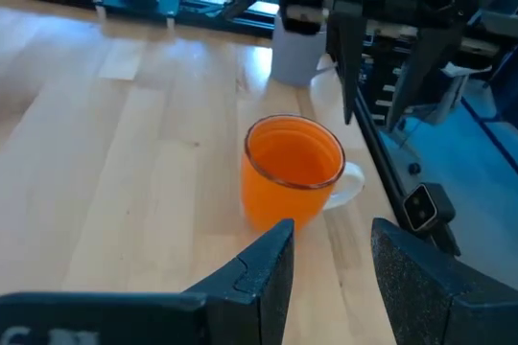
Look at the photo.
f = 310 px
- Where is the white handle seen at 341,196 left-right relative to the gripper fingers, and how far in mm?
- right by 26 millimeters
- gripper pushed 100 millimeters where it points... still short of the white handle seen at 341,196? Write 1 for yes and 0 for no.
- 1
